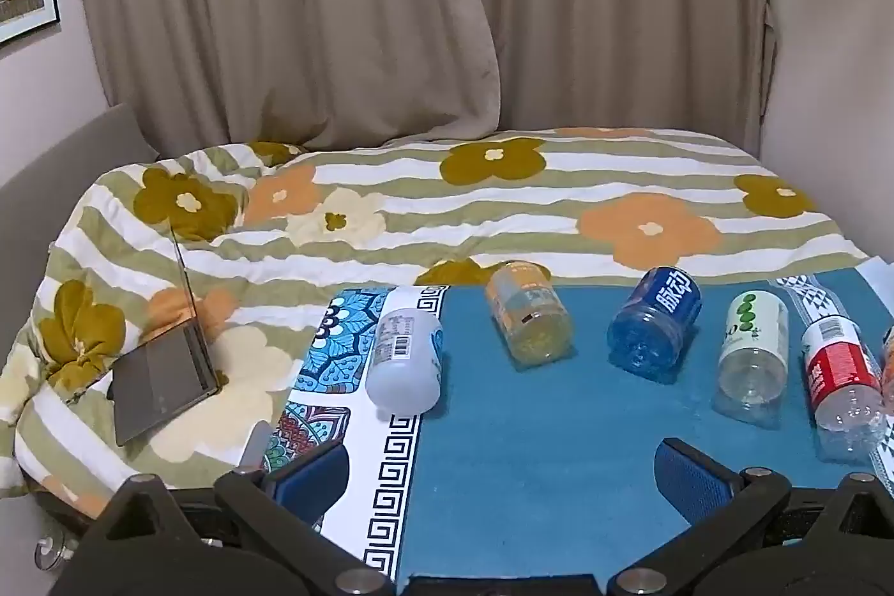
Q1. I'd like to know the width of the small white bottle at [402, 375]. Measure in mm.
A1. 54 mm

Q2. Tell me how long the small white bottle at [402, 375] is, end to end. Measure in mm.
A2. 87 mm

Q3. Need depth of the small white bottle at [402, 375] from the camera. Measure in mm.
A3. 351 mm

